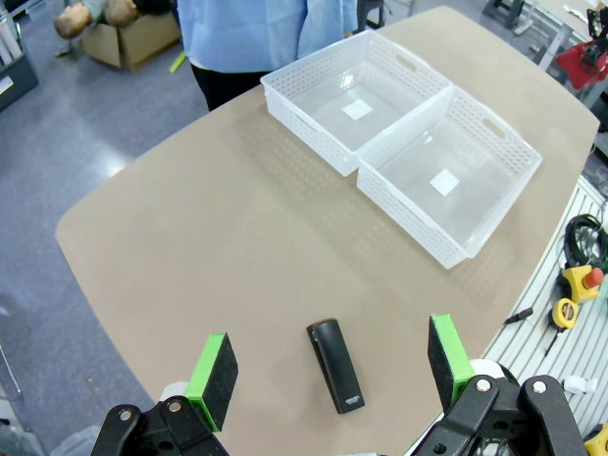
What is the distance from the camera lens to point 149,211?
510 millimetres

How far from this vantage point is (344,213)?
532 mm

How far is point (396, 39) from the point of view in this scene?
2.522 ft

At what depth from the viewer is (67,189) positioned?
154.5 cm

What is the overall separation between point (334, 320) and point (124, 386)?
44.60 inches

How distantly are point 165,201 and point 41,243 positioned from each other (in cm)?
137.4

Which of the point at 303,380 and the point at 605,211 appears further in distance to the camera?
the point at 605,211

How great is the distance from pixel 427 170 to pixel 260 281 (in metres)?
0.337

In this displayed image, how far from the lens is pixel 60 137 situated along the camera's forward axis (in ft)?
5.615

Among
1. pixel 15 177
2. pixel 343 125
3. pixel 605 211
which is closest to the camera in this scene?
pixel 343 125

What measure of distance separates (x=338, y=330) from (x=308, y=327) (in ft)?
0.165

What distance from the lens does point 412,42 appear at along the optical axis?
771 mm

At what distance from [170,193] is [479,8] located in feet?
11.530

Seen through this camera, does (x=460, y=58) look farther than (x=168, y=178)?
Yes

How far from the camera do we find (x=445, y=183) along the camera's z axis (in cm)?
57.1

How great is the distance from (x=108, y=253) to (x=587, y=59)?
0.841m

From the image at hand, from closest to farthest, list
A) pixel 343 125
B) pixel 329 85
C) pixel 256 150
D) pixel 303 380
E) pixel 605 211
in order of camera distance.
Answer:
pixel 303 380 < pixel 256 150 < pixel 343 125 < pixel 329 85 < pixel 605 211

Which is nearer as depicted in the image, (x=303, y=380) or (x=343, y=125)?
(x=303, y=380)

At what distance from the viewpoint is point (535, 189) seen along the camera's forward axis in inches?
23.20

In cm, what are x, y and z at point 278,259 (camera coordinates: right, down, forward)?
(-3.6, 4.3, 49.0)

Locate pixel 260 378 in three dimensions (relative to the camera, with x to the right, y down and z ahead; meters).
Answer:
(-0.054, 0.187, 0.415)

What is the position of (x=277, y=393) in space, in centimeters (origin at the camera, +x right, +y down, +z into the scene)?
(-3.3, 20.5, 40.7)

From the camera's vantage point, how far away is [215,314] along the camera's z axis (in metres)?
0.448
